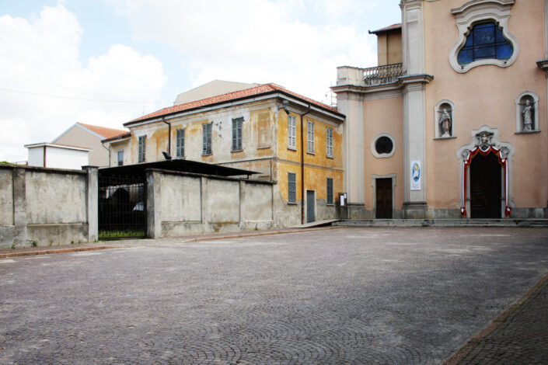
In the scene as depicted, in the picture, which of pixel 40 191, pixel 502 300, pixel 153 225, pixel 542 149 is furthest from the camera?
pixel 542 149

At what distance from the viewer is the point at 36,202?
1293 cm

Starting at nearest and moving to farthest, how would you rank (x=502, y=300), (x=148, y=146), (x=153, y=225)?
(x=502, y=300) < (x=153, y=225) < (x=148, y=146)

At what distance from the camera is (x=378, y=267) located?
808 centimetres

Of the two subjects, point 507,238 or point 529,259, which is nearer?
point 529,259

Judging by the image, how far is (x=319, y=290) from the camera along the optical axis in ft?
19.6

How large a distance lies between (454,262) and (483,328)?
4.89 metres

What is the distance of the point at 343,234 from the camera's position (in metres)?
18.2

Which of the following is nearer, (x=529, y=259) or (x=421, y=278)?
(x=421, y=278)

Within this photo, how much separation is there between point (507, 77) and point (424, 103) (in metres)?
4.47

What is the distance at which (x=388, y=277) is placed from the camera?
6.97 m

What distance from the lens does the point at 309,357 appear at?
346 centimetres

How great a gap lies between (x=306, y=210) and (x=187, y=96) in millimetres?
24383

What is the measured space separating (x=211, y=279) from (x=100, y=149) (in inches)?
1435

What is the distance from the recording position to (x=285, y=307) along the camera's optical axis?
507 centimetres

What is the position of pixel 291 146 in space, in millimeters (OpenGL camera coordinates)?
(950, 1921, -23734)

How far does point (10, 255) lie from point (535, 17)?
26302 mm

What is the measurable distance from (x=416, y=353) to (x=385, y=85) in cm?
2582

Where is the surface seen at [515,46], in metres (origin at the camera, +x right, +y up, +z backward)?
(13.08, 7.38, -24.17)

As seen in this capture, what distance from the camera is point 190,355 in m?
3.51

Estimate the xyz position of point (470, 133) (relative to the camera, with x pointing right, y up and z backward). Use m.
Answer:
(11.08, 2.74, -25.17)

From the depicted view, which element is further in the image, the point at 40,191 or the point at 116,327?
the point at 40,191

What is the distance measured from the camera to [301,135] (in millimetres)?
24281
